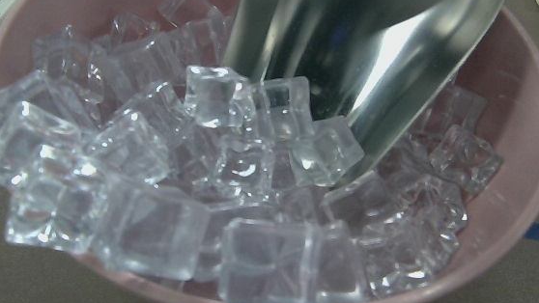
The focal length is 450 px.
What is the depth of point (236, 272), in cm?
10.5
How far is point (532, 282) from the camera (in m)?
0.214
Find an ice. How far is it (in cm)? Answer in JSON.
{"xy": [59, 203], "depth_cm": 10.9}
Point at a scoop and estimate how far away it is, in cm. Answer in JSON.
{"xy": [340, 21], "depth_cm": 18.8}
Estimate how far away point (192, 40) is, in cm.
22.4
